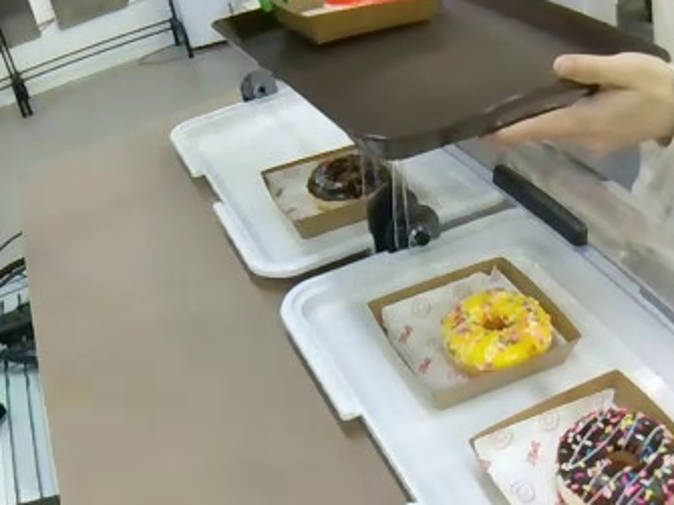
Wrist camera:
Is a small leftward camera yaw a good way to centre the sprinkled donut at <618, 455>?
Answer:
no
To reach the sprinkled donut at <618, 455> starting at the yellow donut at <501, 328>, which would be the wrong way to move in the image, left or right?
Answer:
left
